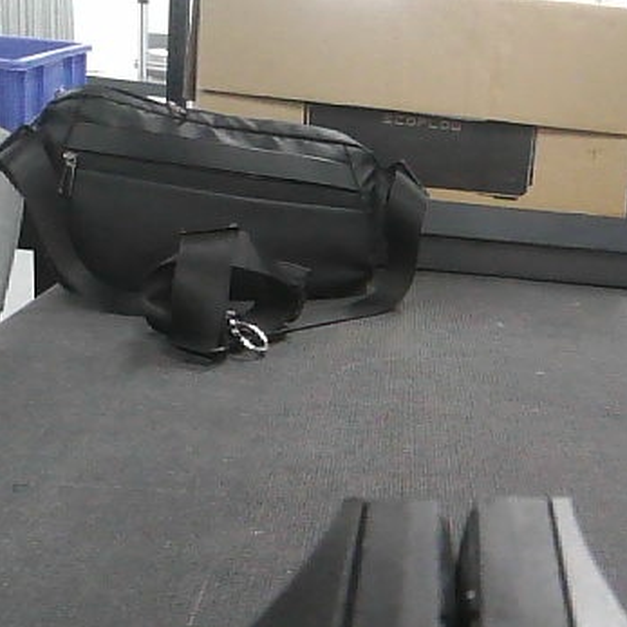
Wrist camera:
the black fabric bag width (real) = 326 millimeters
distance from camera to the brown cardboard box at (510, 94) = 942 millimeters
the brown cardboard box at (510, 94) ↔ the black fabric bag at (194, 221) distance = 381 millimeters
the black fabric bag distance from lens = 727 millimeters
